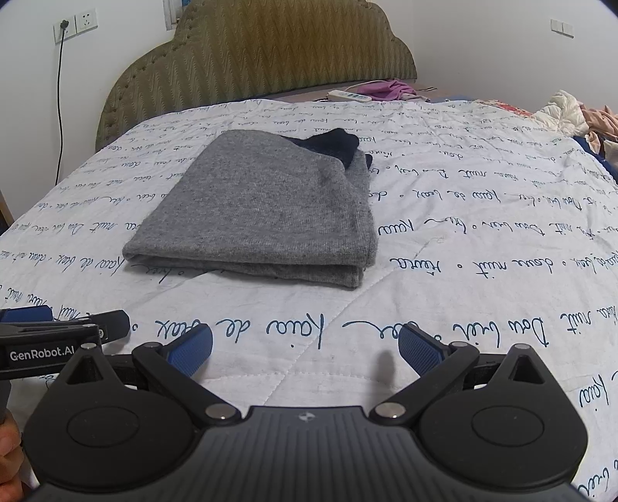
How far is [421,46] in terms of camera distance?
1.67 m

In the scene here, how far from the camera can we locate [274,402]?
143 mm

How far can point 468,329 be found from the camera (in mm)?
170

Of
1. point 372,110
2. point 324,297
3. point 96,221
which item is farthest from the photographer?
point 372,110

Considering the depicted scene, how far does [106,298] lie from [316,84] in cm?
148.9

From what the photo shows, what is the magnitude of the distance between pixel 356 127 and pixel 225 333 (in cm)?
49.5

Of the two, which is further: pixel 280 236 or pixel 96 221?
pixel 96 221

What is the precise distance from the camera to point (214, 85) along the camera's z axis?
39.01 inches

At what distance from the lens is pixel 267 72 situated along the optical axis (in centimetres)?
111.5

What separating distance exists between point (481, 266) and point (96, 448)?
0.868ft

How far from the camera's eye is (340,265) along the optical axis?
20.6 cm

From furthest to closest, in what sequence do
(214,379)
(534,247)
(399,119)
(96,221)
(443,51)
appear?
(443,51)
(399,119)
(96,221)
(534,247)
(214,379)

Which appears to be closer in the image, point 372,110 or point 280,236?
point 280,236

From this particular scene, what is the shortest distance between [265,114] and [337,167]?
492 mm

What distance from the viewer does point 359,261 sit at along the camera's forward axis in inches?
7.65

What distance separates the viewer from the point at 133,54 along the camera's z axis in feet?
2.38

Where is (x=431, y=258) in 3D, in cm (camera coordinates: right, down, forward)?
(10.5, 0.0, 22.8)

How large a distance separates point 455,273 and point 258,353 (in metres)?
0.16

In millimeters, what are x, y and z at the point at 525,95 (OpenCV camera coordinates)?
(1474, -1097, 1280)

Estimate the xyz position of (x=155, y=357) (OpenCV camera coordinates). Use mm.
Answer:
(-47, 31, 77)

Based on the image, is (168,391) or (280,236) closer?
(168,391)

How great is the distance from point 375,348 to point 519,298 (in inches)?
5.14

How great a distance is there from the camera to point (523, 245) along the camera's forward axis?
230 mm
